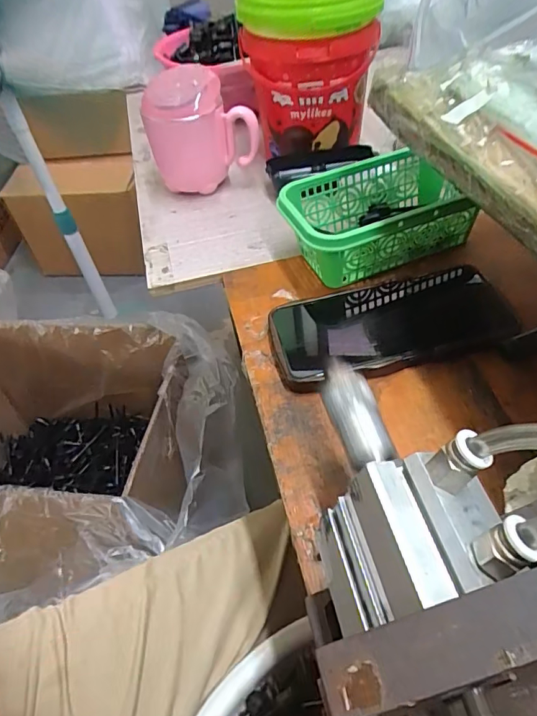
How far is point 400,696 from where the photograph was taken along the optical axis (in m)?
0.125

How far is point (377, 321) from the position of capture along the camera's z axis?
1.345 feet

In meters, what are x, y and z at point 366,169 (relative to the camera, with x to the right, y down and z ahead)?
(0.084, -0.161, 0.407)

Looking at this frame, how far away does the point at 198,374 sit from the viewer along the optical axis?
0.694 meters

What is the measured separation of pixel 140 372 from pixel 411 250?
0.592 metres

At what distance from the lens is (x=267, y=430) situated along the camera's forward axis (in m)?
0.302

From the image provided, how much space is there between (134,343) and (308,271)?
1.530 feet

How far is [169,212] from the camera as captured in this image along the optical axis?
49.2cm

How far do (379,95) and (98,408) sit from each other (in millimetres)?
808

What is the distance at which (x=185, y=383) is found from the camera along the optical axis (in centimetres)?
69.3

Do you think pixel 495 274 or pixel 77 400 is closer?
pixel 495 274

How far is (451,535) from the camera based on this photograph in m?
0.155

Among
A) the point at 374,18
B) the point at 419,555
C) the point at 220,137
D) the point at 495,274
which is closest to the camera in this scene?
the point at 419,555

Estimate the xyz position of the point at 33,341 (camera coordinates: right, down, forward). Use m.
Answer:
(-0.401, -0.027, 0.830)

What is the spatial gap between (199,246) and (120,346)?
1.331 feet

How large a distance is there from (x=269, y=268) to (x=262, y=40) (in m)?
0.216

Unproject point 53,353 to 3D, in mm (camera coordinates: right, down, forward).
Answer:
(-374, -7, 844)

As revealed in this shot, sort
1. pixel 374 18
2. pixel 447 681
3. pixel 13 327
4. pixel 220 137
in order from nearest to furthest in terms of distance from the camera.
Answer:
pixel 447 681, pixel 374 18, pixel 220 137, pixel 13 327

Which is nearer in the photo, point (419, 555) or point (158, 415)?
point (419, 555)

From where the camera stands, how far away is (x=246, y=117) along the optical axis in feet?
1.525

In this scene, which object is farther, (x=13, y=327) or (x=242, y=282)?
(x=13, y=327)

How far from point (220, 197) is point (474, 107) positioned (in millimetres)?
300

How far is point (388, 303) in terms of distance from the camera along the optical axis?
405mm
